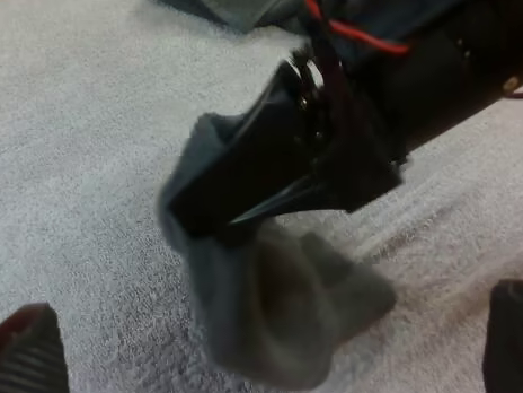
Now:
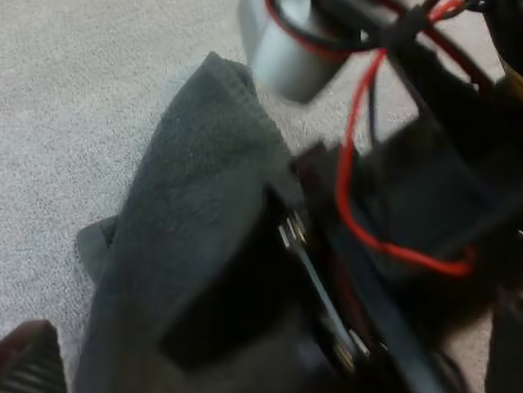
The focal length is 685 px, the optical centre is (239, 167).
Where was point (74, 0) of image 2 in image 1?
[95, 71]
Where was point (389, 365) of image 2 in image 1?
moved
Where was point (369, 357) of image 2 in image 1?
moved
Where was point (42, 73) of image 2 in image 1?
[67, 142]
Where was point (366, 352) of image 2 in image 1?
moved
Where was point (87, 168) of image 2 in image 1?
[110, 230]
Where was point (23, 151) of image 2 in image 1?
[51, 217]
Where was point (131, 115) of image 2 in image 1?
[150, 177]
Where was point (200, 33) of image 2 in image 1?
[212, 96]
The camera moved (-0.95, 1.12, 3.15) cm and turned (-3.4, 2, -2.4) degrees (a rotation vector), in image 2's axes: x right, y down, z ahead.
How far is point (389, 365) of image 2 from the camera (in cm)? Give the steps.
In image 1: it moved, so can't triangulate
Depth ≈ 18.5 cm
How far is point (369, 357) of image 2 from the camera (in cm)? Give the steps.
In image 1: it moved, so can't triangulate
Depth ≈ 19.0 cm
